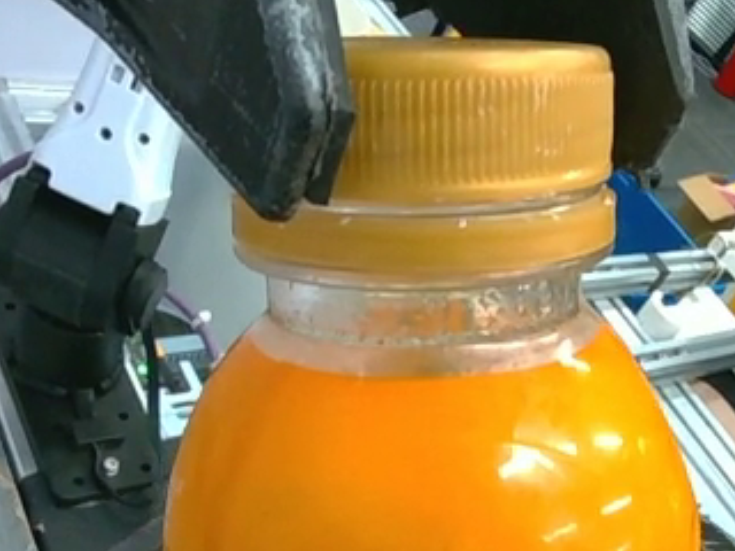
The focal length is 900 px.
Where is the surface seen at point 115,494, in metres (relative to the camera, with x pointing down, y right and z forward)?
(0.128, -0.146, 0.525)

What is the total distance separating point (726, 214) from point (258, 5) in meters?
2.73

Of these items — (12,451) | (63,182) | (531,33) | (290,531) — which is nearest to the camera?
(290,531)

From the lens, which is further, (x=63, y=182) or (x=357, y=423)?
(x=63, y=182)

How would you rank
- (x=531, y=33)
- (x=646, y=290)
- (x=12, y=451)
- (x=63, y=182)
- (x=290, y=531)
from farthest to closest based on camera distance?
(x=646, y=290) → (x=12, y=451) → (x=63, y=182) → (x=531, y=33) → (x=290, y=531)

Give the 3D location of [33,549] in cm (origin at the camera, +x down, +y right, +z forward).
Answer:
(14.9, -18.1, 48.9)

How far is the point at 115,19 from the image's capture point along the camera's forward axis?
0.298 ft

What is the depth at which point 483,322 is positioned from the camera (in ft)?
0.29

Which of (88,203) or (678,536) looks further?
(88,203)

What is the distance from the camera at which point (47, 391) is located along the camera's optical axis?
0.55 m

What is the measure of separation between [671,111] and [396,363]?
4.4 centimetres

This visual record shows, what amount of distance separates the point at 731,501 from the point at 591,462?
2.419 feet

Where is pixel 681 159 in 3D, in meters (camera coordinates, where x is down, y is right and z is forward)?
(-0.425, 1.155, 3.283)

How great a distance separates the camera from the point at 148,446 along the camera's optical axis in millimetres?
556

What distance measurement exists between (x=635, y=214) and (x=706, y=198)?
892mm

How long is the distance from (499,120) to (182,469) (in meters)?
0.05

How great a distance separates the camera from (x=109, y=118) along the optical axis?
18.43 inches

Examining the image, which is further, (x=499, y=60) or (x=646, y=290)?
(x=646, y=290)

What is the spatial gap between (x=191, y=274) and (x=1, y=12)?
0.840 feet

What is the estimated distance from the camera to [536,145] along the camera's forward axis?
0.09 meters

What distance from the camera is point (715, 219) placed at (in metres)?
2.57

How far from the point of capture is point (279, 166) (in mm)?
76

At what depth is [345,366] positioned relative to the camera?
0.288 feet
